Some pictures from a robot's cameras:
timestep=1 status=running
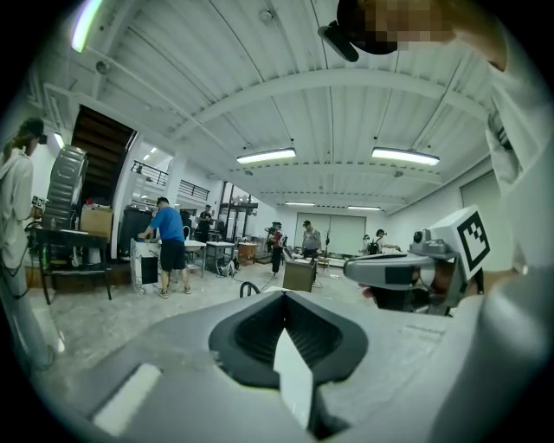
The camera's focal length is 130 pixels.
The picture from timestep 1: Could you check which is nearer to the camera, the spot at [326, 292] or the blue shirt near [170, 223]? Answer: The blue shirt near [170, 223]
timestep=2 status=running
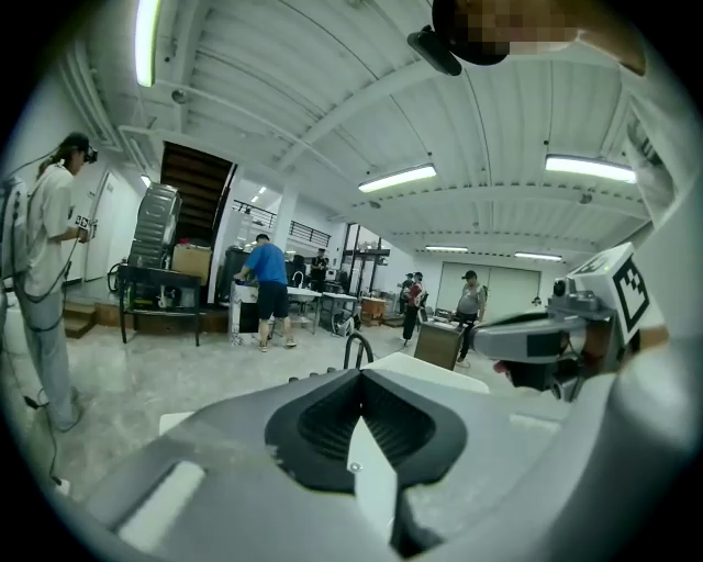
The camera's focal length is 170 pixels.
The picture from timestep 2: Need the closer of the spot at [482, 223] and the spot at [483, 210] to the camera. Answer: The spot at [483, 210]
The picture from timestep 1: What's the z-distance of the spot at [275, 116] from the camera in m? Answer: 1.59 metres
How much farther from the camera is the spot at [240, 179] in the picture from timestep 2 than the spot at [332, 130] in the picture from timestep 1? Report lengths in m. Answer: 0.55 metres
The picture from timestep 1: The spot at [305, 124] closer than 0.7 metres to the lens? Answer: Nope
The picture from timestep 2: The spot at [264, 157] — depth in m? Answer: 2.13 metres
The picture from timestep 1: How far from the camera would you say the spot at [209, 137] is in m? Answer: 2.08 metres
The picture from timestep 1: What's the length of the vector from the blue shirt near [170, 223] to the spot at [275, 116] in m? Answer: 2.17 metres
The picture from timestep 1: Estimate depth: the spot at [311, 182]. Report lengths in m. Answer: 3.76 metres
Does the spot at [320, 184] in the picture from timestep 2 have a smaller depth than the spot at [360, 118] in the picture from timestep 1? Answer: Nope
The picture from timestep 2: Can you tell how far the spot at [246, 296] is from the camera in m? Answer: 1.91 metres
